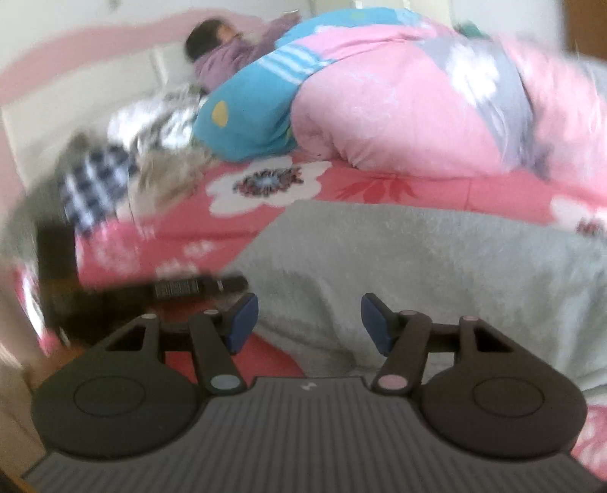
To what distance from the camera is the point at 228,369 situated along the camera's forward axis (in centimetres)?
6.1

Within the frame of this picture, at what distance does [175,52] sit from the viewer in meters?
0.93

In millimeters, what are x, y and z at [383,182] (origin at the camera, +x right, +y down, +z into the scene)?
(126, -95, 463)

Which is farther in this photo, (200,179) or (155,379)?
(200,179)

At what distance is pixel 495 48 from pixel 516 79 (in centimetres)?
6.6

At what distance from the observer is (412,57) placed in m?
0.39

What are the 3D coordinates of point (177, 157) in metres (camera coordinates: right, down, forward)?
(-0.326, -0.201, 0.630)

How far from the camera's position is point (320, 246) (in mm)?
321

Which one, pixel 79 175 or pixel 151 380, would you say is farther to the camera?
pixel 79 175

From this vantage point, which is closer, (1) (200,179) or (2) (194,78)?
(1) (200,179)

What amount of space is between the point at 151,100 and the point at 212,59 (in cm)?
28.8

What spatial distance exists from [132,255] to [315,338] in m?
0.34

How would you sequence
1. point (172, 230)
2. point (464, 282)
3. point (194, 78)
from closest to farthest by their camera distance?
point (464, 282)
point (172, 230)
point (194, 78)

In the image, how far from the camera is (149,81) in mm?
873

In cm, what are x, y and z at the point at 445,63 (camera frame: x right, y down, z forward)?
(22.1, -28.5, 35.8)

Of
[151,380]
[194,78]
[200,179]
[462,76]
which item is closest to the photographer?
[151,380]

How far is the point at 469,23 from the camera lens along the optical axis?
1.41 metres

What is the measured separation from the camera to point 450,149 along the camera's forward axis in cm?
38.1

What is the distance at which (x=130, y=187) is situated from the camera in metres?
0.48

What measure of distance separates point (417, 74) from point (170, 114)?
0.72m

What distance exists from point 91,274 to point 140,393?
1.495 ft

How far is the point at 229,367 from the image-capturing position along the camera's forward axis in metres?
0.06

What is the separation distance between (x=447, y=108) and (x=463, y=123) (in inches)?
1.30
